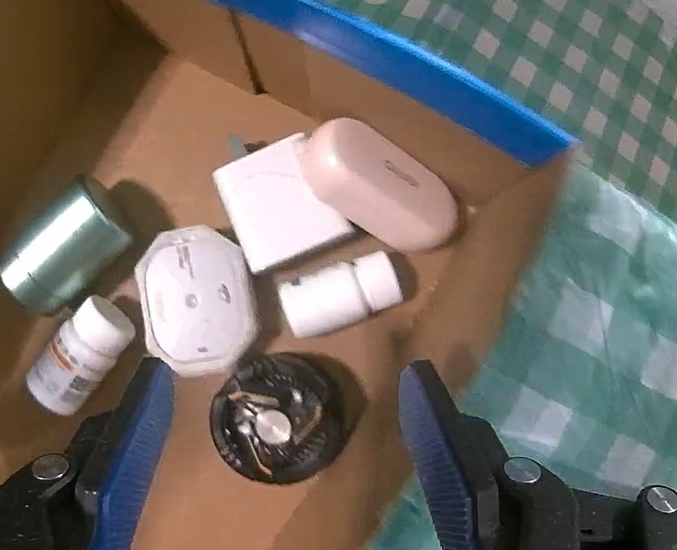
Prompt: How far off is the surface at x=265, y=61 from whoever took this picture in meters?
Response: I'd say 0.204 m.

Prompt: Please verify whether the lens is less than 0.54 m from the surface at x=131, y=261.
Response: Yes

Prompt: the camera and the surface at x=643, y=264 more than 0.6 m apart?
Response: No

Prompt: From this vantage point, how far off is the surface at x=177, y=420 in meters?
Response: Somewhere near 0.239 m.

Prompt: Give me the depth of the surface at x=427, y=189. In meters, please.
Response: 0.214 m.

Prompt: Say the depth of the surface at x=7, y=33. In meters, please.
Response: 0.168 m or so.

